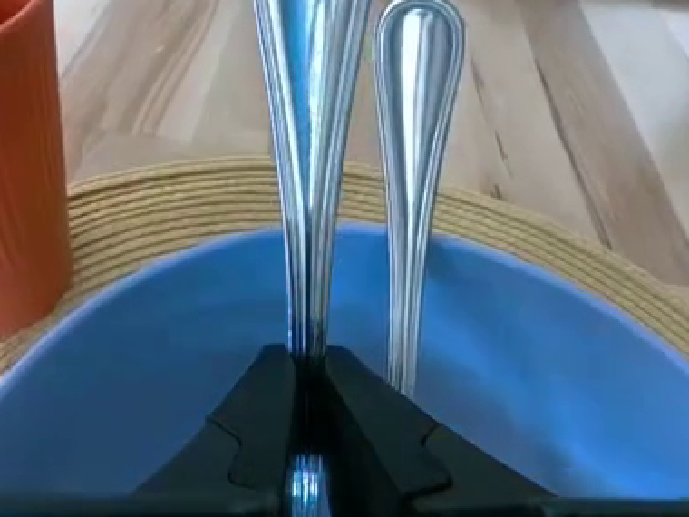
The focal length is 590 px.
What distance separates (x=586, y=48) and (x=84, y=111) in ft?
1.004

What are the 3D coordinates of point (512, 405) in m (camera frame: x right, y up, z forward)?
(0.041, -0.037, 0.152)

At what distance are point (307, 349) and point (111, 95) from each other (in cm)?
24.0

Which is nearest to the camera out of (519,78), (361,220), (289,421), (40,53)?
(289,421)

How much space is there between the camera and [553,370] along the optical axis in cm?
14.4

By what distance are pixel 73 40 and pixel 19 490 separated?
293mm

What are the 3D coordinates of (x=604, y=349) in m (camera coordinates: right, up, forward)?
(0.055, -0.020, 0.135)

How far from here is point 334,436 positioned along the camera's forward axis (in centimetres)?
8.6

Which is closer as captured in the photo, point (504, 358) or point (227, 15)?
point (504, 358)

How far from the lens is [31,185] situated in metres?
0.150

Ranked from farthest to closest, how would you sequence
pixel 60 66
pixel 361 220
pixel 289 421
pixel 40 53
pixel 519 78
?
pixel 519 78 > pixel 60 66 > pixel 361 220 > pixel 40 53 > pixel 289 421

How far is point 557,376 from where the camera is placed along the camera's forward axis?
0.144 meters

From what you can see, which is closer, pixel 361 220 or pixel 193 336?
pixel 193 336

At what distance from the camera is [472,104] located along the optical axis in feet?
1.085

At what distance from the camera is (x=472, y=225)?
262mm

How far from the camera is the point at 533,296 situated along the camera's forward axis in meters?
0.141

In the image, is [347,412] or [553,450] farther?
[553,450]

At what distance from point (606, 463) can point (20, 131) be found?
157 millimetres

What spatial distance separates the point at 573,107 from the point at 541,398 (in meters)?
0.240

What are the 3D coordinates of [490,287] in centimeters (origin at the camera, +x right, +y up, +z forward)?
(3.3, -0.7, 14.4)

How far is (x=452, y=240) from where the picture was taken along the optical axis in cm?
14.3

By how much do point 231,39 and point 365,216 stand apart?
0.519 ft

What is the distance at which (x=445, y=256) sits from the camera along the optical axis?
143mm
